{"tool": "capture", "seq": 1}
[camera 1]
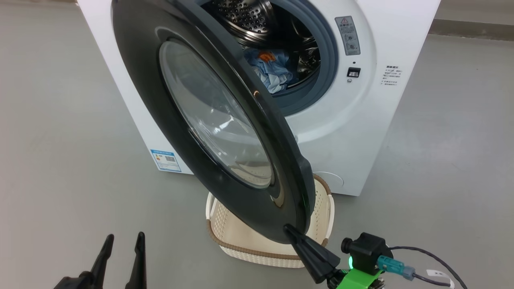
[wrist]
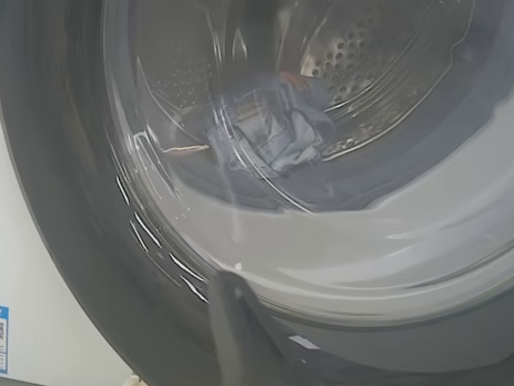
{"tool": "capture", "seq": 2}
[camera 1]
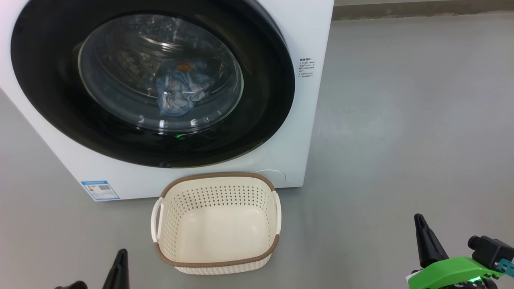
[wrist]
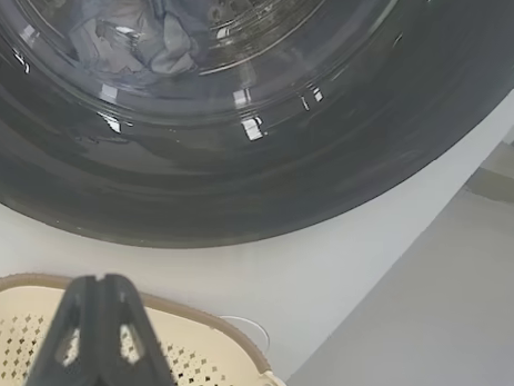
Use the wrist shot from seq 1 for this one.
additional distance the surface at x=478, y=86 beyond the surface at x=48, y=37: 10 centimeters.
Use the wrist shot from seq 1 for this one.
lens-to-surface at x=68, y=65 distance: 40 centimeters.
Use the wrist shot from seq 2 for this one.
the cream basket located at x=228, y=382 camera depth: 55 centimeters.
